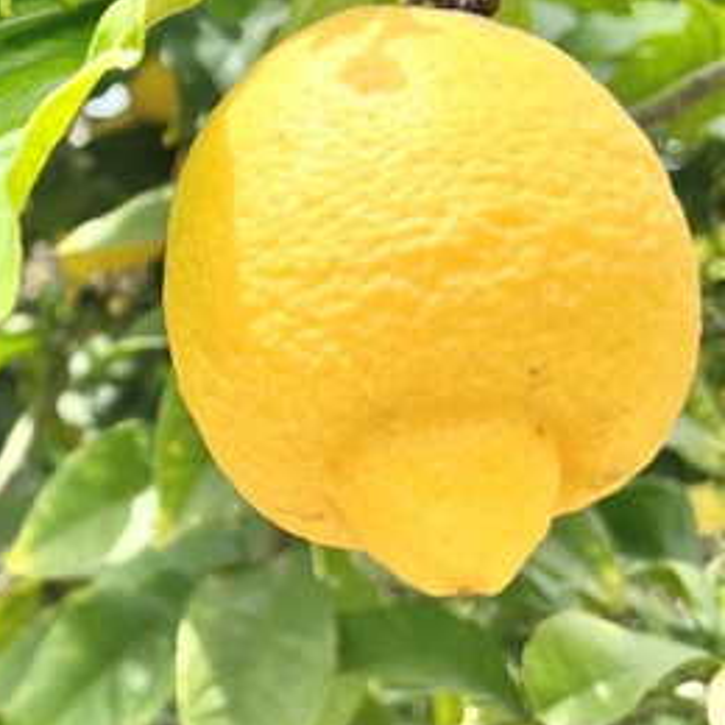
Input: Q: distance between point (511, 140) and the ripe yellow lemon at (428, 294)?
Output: Estimated: 2.9 centimeters.
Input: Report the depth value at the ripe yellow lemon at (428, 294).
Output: 42.2 centimeters from the camera.
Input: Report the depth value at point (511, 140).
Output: I'd say 42.9 centimeters.
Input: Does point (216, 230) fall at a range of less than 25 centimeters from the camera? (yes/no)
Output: no
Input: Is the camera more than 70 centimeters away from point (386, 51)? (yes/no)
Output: no
